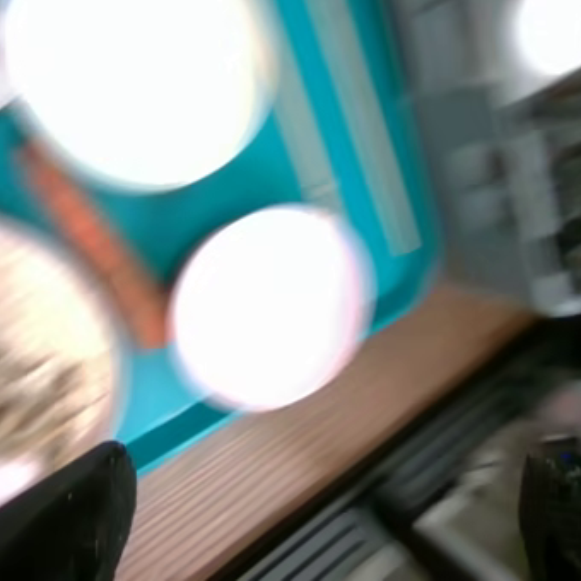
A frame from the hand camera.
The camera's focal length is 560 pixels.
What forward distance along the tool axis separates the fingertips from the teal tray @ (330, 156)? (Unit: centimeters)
29.4 cm
